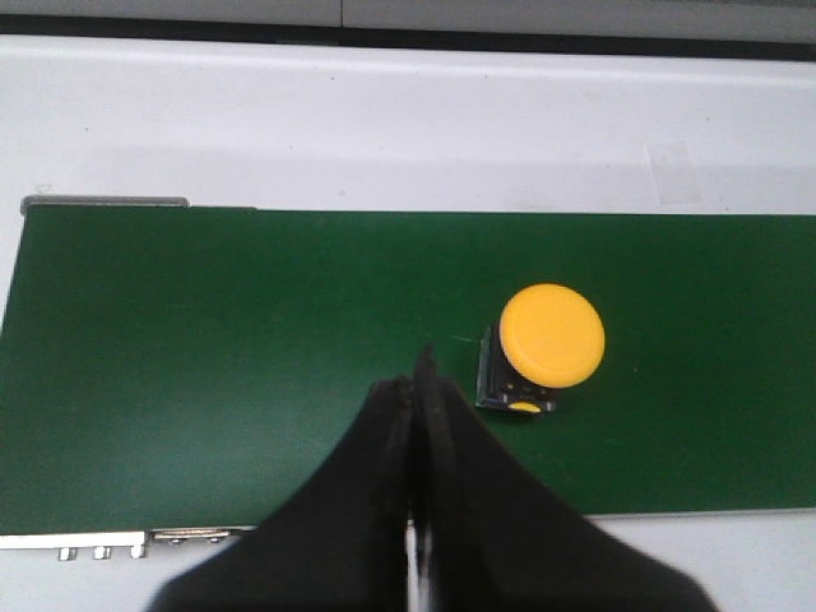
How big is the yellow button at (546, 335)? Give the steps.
True size ~ 4.0 cm
Endpoints: (500, 335), (603, 335)
Size in the image = 603 - 500 = 103 px
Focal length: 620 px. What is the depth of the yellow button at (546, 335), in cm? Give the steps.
Distance from the camera = focal length * true size / size in the image = 620 * 4.0 / 103 = 24.1 cm
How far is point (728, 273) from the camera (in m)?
0.326
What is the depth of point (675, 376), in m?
0.302
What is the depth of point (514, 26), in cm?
44.6
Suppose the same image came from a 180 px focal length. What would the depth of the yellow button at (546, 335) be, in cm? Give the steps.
Distance from the camera = focal length * true size / size in the image = 180 * 4.0 / 103 = 7.0 cm
